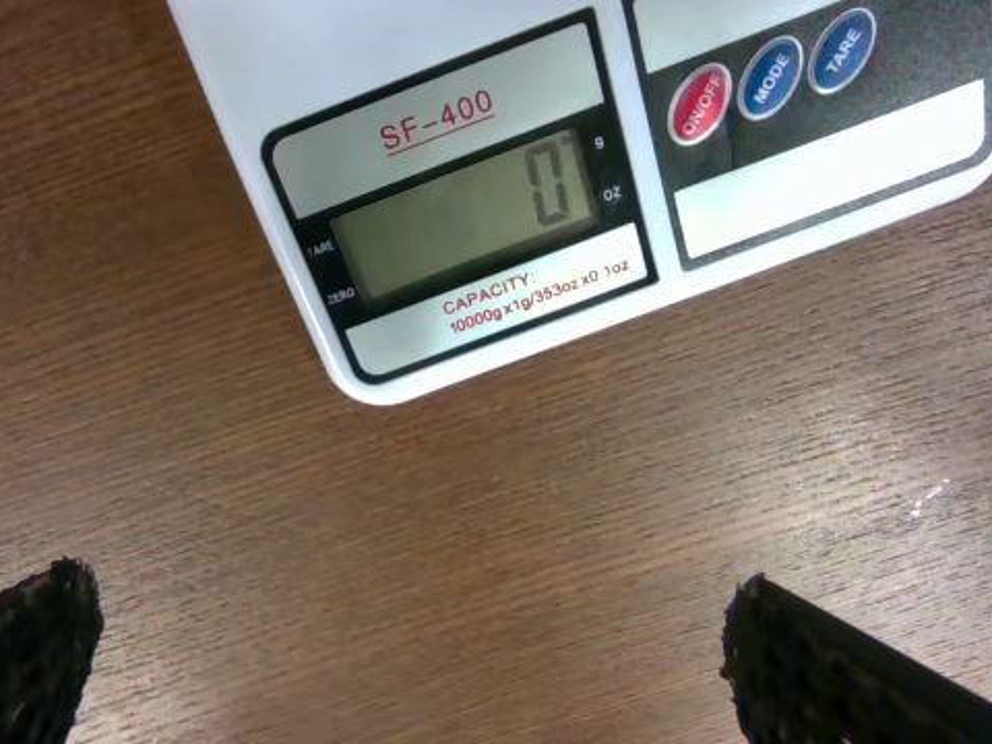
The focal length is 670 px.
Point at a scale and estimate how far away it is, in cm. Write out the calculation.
Position in the image: (532, 166)
Opposite edges: (253, 202), (941, 202)
Apparent size = 941 - 253 = 688 px
Actual size ≈ 14.5 cm
Distance from the camera = focal length × actual size / apparent size = 670 × 14.5 / 688 = 14.1 cm
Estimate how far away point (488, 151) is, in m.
0.13
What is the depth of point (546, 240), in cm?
13.9
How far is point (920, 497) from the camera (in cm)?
17.4
